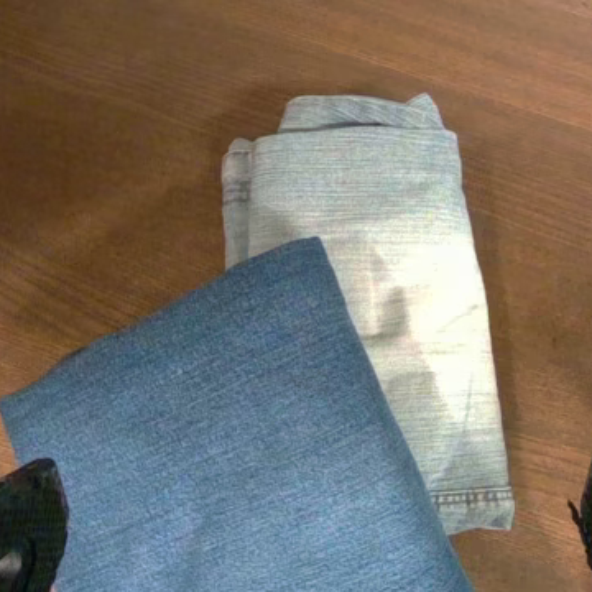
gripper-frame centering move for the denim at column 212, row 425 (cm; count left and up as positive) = [4.9, -7.8]
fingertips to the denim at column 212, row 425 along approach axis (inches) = 4.4
